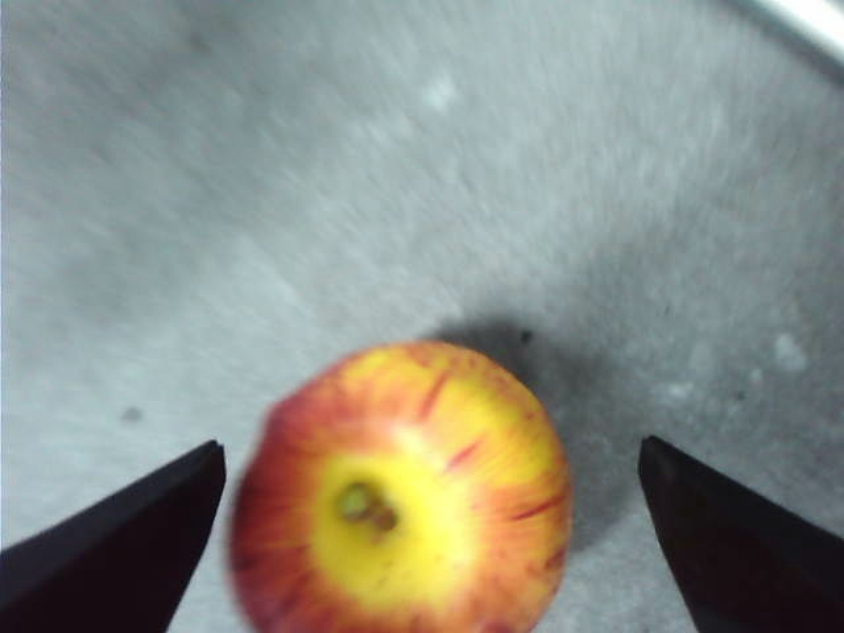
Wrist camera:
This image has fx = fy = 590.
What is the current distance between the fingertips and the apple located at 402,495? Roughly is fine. 0.02 m
